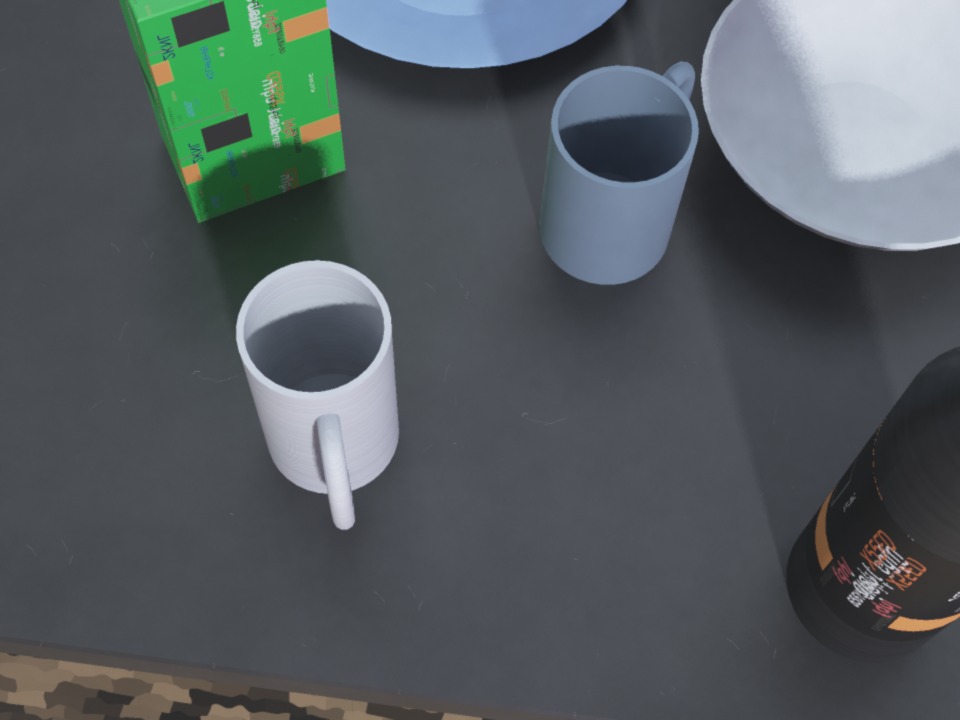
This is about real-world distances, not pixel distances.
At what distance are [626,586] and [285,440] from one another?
0.18 meters

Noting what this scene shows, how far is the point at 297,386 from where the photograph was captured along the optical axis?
0.70 metres

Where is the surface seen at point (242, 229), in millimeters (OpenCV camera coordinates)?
(-127, -70, 748)

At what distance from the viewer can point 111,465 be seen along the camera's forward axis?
689 mm

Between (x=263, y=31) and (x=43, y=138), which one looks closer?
(x=263, y=31)

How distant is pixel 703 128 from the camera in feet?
2.57

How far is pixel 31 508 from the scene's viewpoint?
67.8 centimetres

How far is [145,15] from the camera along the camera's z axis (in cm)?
59.9

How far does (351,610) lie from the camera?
661 millimetres

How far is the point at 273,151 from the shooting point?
722 millimetres

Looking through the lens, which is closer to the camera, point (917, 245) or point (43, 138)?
point (917, 245)

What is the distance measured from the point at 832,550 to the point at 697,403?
0.14 meters

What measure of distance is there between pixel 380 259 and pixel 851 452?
0.860 feet

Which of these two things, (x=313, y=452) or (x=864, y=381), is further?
(x=864, y=381)

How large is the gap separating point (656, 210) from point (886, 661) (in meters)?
0.24

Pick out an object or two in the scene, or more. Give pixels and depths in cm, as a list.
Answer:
- bowl (843, 114): 78.5 cm

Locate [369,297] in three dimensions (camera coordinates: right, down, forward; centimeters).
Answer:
(-4.8, -2.7, 61.3)

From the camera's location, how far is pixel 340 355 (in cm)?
68.9
